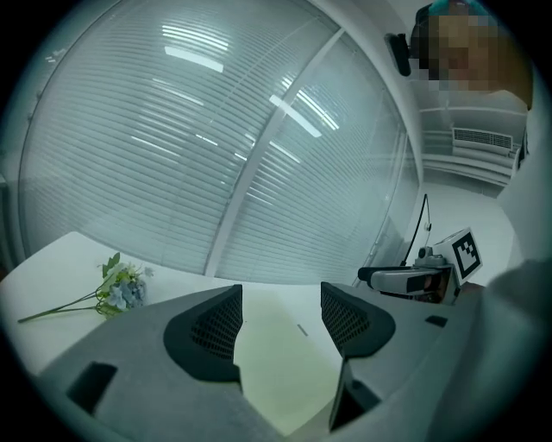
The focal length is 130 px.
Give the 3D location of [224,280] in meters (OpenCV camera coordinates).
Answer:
(-0.186, 0.214, 0.416)

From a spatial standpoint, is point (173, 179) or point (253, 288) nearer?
point (173, 179)

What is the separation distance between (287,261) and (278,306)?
0.21 metres

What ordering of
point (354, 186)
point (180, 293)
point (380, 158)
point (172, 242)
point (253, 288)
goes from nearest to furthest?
point (180, 293)
point (172, 242)
point (253, 288)
point (354, 186)
point (380, 158)

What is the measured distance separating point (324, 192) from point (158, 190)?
1.991ft

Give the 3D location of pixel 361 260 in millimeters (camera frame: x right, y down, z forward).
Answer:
(654, 310, 883)

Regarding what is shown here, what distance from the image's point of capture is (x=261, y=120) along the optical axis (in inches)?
13.91

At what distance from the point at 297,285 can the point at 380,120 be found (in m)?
1.15

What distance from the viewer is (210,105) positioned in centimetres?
27.7

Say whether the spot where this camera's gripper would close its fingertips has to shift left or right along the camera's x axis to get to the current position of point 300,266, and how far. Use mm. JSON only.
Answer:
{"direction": "right", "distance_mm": 106}

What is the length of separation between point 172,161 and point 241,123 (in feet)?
0.75

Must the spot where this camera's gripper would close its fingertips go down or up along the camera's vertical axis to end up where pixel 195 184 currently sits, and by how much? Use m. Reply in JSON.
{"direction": "up", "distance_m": 0.157}

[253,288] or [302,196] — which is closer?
[253,288]

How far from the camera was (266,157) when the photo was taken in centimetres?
40.4

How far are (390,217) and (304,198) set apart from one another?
1008mm

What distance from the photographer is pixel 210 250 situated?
1.282 ft

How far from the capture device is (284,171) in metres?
0.45

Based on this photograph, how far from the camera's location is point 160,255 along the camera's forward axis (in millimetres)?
330

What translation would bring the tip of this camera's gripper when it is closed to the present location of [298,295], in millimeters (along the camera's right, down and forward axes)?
(85, 273, 403)

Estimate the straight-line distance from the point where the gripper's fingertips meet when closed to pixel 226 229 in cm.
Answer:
31.9

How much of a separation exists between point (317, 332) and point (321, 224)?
0.44 m

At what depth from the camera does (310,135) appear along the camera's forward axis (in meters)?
0.45

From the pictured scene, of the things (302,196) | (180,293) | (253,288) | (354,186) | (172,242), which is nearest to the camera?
(180,293)

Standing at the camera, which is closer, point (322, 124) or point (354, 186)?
point (322, 124)

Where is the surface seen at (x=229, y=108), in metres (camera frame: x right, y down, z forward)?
(-0.141, -0.332, 0.303)

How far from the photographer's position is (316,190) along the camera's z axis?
527 mm

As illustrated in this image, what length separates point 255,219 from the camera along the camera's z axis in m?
0.45
